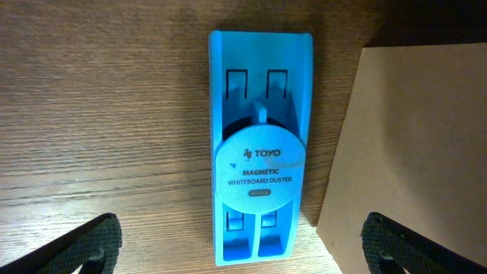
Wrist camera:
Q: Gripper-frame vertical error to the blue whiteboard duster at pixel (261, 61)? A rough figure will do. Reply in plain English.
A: The gripper's vertical error to the blue whiteboard duster at pixel (261, 61), expressed in its own frame, is 5 centimetres up.
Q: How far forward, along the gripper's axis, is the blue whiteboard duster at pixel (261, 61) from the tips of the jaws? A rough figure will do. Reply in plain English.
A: Moving straight along its axis, the tool tip reaches the level of the blue whiteboard duster at pixel (261, 61) after 7 centimetres.
